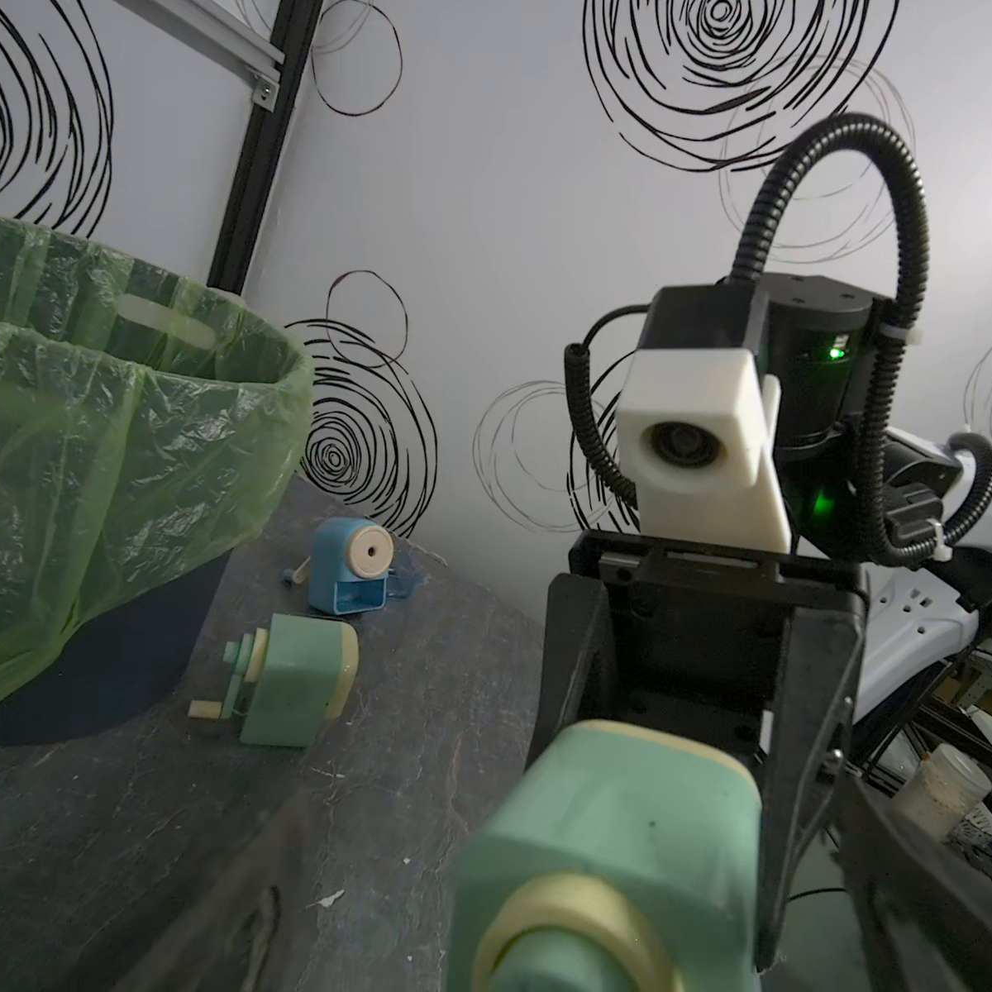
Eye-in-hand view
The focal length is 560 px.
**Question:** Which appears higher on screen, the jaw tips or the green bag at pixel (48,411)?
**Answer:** In the shot, the green bag at pixel (48,411) appears higher than the jaw tips.

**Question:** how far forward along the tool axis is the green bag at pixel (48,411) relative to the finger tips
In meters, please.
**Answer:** Around 0.166 m to go.

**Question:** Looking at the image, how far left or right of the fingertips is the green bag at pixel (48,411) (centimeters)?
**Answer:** That's 22.4 cm to the left.

